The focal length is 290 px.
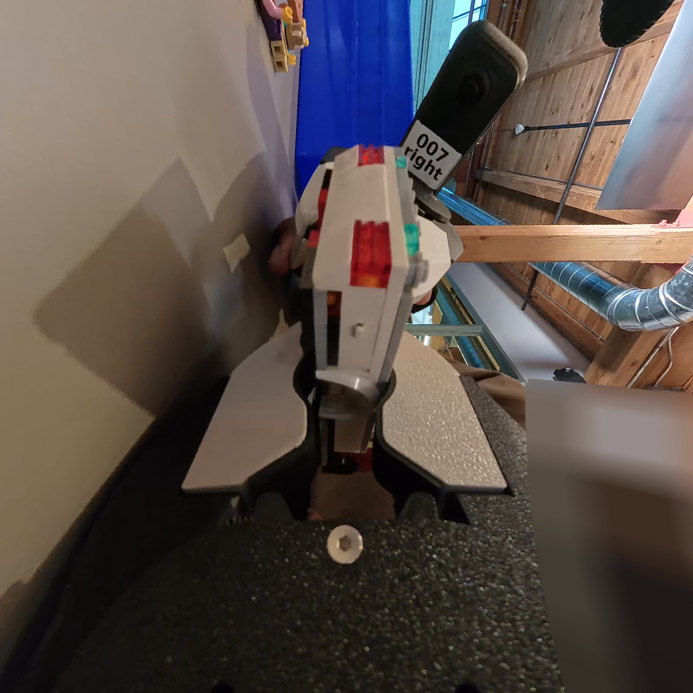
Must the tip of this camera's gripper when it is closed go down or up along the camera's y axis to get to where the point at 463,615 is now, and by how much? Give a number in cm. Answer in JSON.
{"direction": "down", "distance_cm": 4.8}

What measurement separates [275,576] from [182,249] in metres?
0.091

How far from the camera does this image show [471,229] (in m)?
1.722

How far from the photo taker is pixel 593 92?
310.9 cm

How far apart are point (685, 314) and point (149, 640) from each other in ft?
7.677

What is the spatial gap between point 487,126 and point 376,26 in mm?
193

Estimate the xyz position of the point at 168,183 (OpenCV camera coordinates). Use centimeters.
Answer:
(-5.2, -4.8, 8.5)

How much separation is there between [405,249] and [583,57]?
4.859m

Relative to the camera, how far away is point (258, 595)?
0.044m

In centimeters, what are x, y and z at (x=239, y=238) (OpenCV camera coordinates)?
(-5.0, -5.1, 13.7)

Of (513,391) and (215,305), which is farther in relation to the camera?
(513,391)

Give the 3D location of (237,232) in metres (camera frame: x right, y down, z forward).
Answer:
(-0.051, -0.053, 0.135)

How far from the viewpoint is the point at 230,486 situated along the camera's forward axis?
6.3cm

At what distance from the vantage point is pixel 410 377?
0.093m

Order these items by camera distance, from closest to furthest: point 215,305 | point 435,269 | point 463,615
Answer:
point 463,615 → point 215,305 → point 435,269

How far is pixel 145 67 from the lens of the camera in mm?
75

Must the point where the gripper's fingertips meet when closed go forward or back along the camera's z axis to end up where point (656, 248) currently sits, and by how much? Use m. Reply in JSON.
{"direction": "forward", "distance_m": 1.542}

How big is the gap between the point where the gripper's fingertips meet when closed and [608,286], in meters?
2.623

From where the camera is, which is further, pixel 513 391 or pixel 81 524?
pixel 513 391

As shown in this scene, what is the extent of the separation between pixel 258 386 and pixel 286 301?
0.486ft

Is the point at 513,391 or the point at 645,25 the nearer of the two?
the point at 513,391

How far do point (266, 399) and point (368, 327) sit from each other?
0.123 feet

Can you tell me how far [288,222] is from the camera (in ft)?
0.612

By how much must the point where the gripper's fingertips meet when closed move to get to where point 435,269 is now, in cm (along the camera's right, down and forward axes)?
(4.2, -2.6, -0.9)

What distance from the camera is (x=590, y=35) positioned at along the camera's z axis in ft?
10.187

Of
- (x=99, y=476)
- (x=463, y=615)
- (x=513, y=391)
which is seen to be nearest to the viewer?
(x=463, y=615)

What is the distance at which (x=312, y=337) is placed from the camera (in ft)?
0.266
